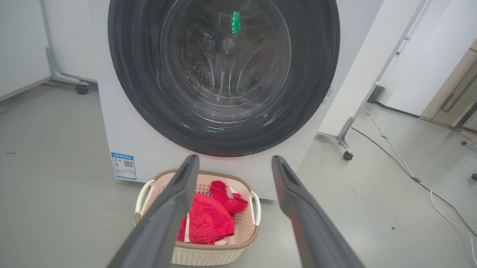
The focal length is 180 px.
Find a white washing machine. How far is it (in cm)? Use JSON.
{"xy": [216, 67], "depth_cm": 39.5}
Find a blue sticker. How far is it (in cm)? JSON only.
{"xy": [123, 160], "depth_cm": 49.0}
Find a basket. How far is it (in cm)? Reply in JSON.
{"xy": [192, 254], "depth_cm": 33.8}
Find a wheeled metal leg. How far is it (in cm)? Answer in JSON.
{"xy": [348, 155], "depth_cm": 88.7}
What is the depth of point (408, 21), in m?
0.713
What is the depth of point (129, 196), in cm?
50.0
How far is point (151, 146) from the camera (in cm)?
47.1
